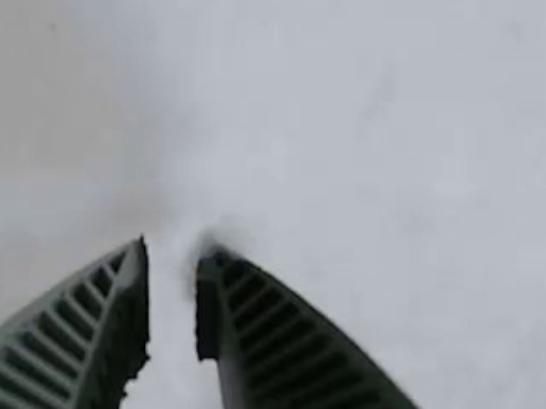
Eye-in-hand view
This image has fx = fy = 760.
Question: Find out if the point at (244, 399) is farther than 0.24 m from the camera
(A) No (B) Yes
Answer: (A) No

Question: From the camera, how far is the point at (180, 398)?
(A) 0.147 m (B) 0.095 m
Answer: (A) 0.147 m

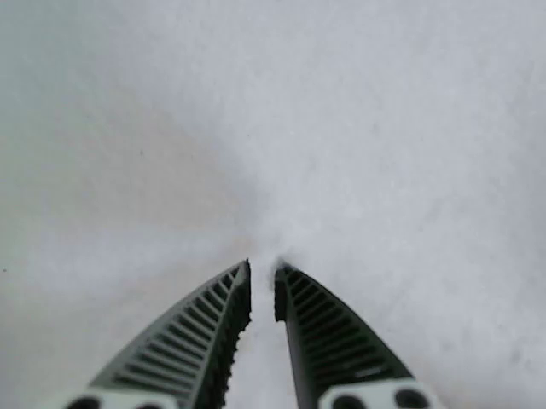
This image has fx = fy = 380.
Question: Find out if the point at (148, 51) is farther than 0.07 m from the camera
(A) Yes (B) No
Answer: (A) Yes

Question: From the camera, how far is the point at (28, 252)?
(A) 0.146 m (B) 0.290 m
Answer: (A) 0.146 m

